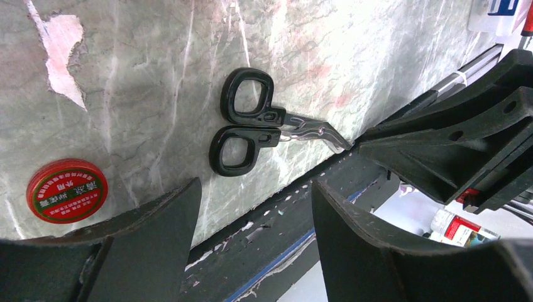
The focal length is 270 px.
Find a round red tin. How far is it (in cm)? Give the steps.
Position in the image: (67, 190)
Edges: (67, 158), (67, 223)
Span in the image = 223 - 158 = 65 px
Real span ≈ 2.6 cm
Depth = focal length · real span / span in the image = 270 · 2.6 / 65 = 10.8 cm
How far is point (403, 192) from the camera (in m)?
0.405
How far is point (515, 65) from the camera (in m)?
0.166
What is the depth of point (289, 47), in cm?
16.0
